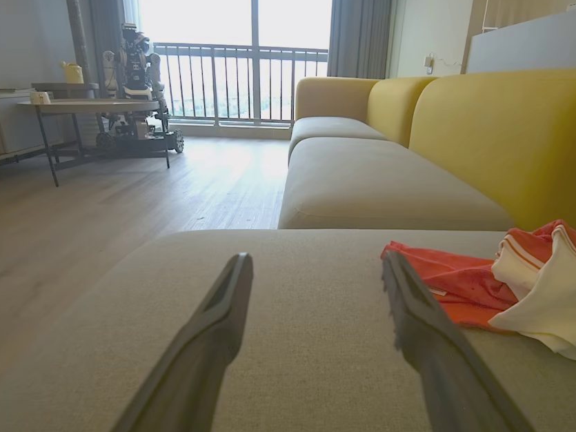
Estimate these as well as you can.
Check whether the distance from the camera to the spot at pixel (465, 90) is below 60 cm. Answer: No
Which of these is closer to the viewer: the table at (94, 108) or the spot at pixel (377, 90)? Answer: The table at (94, 108) is closer to the camera.
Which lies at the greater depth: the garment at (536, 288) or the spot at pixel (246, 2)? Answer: The spot at pixel (246, 2) sits farther back.
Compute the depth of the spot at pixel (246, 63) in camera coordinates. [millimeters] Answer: The depth is 3906 mm.
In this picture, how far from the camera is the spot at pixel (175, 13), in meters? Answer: Roughly 3.776 m.
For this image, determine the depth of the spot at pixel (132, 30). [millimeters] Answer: Approximately 2705 mm.
